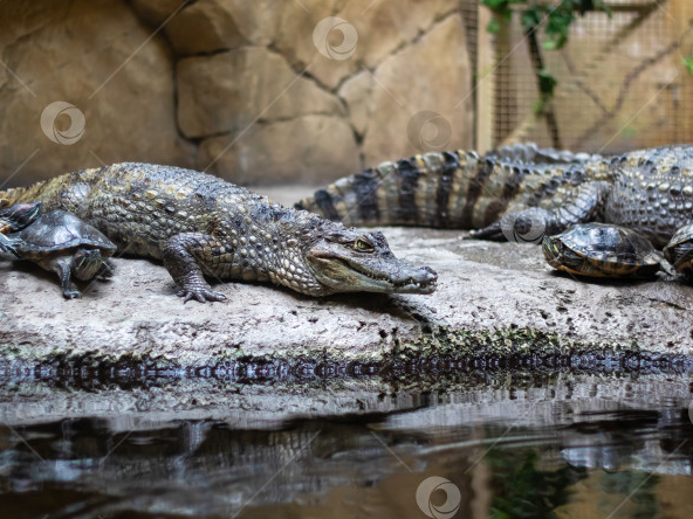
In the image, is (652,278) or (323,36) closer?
(652,278)

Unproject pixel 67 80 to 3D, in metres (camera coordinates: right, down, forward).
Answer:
(-2.34, -1.51, 6.95)

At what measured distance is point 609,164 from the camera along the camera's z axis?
562cm

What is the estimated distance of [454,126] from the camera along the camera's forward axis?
8786 millimetres

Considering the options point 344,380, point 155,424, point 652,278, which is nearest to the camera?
point 155,424

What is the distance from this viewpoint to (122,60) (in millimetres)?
7196

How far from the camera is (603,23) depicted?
9.00 m

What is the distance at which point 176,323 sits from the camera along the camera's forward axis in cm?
362

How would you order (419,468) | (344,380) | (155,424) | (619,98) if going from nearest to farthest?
(419,468)
(155,424)
(344,380)
(619,98)

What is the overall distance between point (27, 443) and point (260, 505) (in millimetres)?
860

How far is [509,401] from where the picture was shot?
3162mm

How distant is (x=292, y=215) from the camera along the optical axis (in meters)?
4.10

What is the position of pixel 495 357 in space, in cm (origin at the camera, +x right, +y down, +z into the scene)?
(67, 44, 380)

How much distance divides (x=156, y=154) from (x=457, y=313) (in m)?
4.44

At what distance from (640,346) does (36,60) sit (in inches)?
206

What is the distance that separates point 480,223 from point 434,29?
315 centimetres

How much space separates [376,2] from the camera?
26.5 feet

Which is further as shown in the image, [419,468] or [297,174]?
[297,174]

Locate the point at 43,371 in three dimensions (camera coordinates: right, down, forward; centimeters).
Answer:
(-124, 46, 342)

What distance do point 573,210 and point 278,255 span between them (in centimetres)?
229

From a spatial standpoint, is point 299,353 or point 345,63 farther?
point 345,63

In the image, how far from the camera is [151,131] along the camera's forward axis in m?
7.48

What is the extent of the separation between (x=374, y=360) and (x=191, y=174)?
1.56 metres
